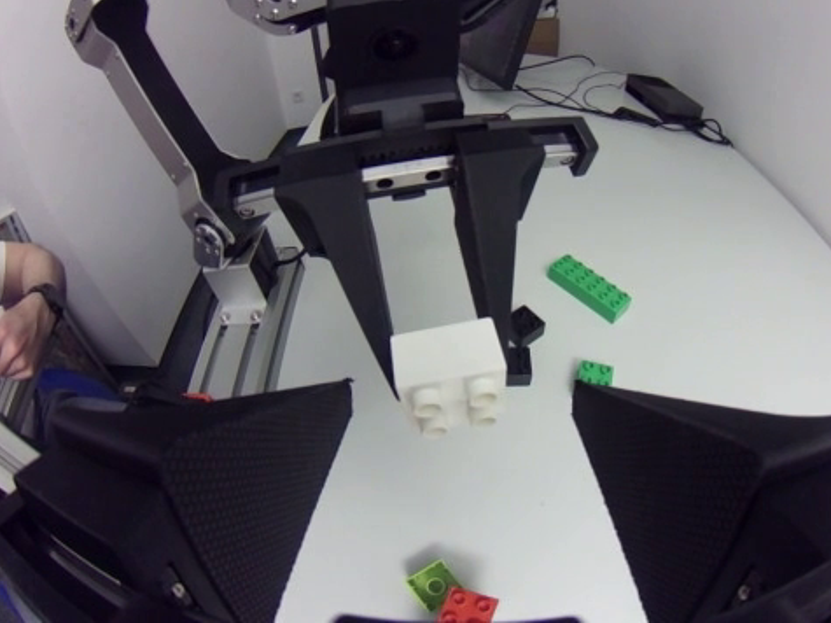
Does moving the long green brick near (585,284) to the image centre require increasing its x-coordinate?
1) yes
2) no
=> 2
If the white block near (450,359) rolls and bumps the long green brick near (585,284), does the long green brick near (585,284) get pushed left or right as the camera sees it?
1) left
2) right
=> 2
